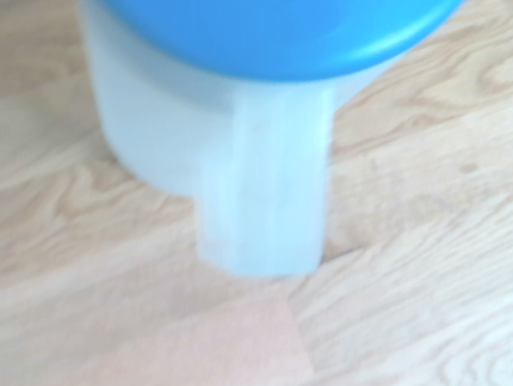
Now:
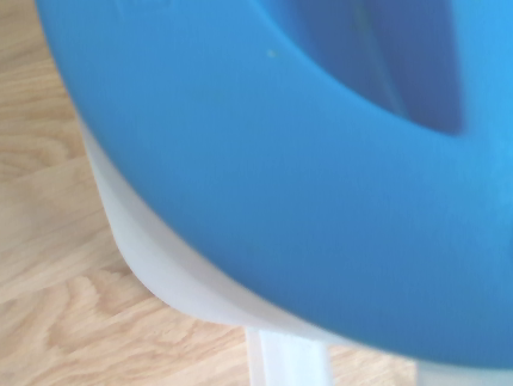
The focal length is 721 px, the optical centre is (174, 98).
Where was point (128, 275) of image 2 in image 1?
[115, 163]
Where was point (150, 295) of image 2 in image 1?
[131, 177]
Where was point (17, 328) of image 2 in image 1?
[32, 201]
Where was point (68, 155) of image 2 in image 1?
[69, 72]
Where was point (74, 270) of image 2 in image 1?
[75, 158]
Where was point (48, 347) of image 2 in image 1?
[55, 215]
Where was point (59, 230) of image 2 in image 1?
[63, 129]
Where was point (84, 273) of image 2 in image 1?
[82, 161]
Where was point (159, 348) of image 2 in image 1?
[140, 217]
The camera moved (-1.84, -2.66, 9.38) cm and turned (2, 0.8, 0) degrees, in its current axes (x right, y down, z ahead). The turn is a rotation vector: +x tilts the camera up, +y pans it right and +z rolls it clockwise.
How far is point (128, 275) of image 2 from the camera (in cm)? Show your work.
Same point in image 1: (115, 163)
Lens distortion: small
With the camera's turn undone = (115, 163) rotated by (-2, -0.8, 0) degrees = (105, 189)
Disparity in y = 189 - 275 = -86 px
Pixels from centre = 189 - 98 = 91 px
Depth = (focal length * move down - pixels from centre * move ahead) / disparity = (721 * (-2.66) - 91 * 9.38) / (-86) = (-1917.86 - 853.58) / (-86) = -2771.44 / (-86) = 32.2 cm
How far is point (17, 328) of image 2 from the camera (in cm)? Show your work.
Same point in image 1: (32, 201)
Lens distortion: small
With the camera's turn undone = (32, 201) rotated by (-2, -0.8, 0) degrees = (21, 227)
Disparity in y = 227 - 328 = -101 px
Pixels from centre = 227 - 98 = 129 px
Depth = (focal length * move down - pixels from centre * move ahead) / disparity = (721 * (-2.66) - 129 * 9.38) / (-101) = (-1917.86 - 1210.02) / (-101) = -3127.88 / (-101) = 31.0 cm
